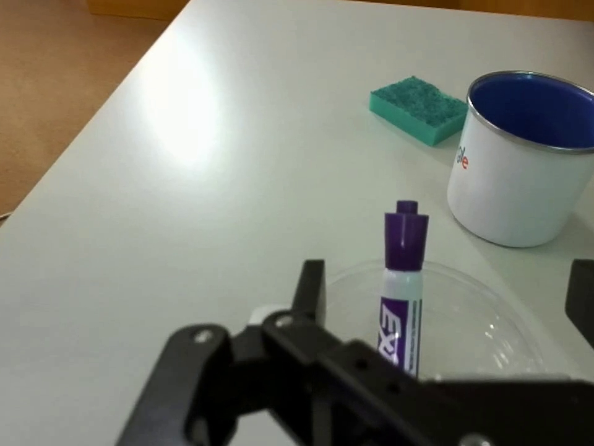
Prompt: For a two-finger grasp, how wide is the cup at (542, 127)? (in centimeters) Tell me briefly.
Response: Width-wise, the cup at (542, 127) comes in at 8.6 cm.

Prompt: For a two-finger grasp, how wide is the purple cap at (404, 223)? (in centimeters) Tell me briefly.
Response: Width-wise, the purple cap at (404, 223) comes in at 1.7 cm.

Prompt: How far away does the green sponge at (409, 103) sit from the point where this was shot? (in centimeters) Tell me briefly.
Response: The green sponge at (409, 103) lies at roughly 43.9 cm from the camera.

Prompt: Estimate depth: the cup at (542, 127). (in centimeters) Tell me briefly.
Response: From the lens, the cup at (542, 127) is about 35.5 cm away.

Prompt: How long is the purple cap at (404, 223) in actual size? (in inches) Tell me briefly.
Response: The true length of the purple cap at (404, 223), not its pixel size, is 1.1 in.

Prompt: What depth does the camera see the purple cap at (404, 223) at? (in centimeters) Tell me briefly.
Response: From the viewpoint of this photo, the purple cap at (404, 223) is 18.0 cm away.

